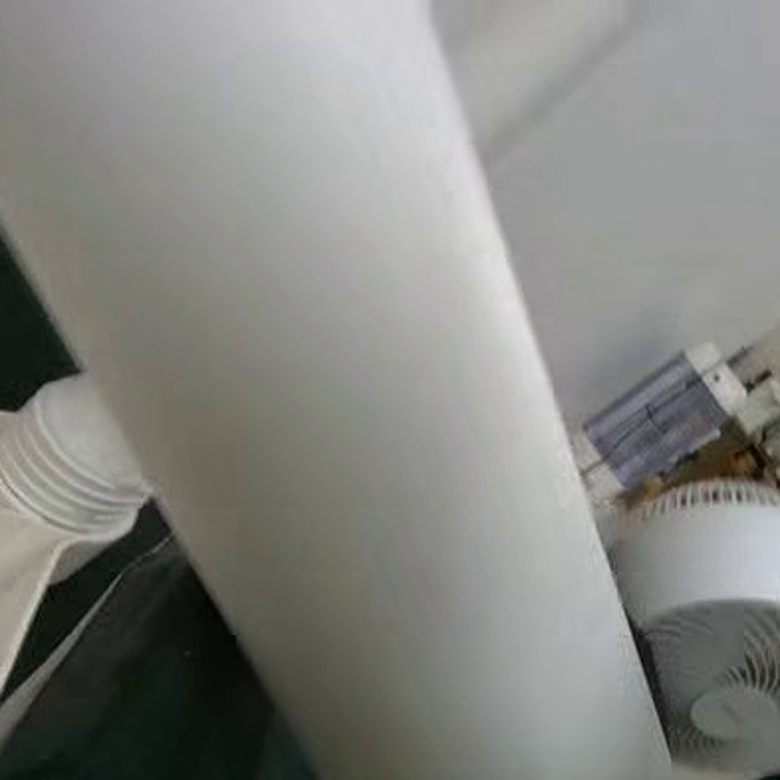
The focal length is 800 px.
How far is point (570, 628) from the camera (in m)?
0.066
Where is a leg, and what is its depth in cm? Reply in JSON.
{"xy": [354, 499], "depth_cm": 5.8}
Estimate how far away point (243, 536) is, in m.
0.061
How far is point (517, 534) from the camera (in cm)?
6.1
